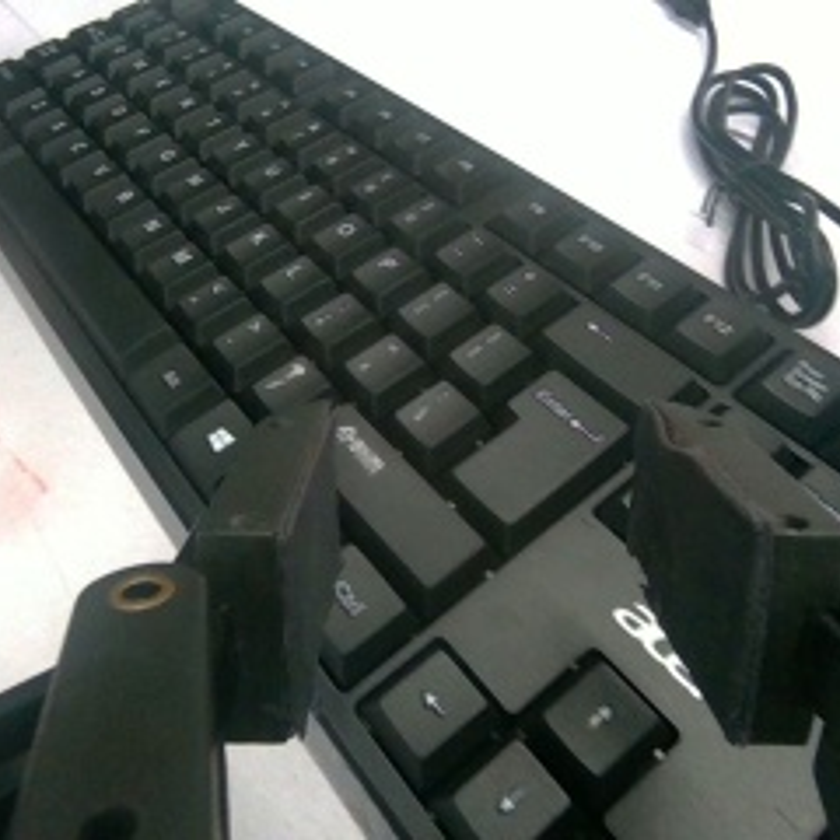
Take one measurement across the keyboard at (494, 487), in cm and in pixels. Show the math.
Real size ≈ 13.8 cm
Endpoints: (325, 770), (643, 242)
Size in pixels = √((643 − 325)² + (770 − 242)²) = 616 px
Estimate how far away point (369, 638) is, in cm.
13.3
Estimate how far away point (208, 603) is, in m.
0.068
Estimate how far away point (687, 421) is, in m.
0.092
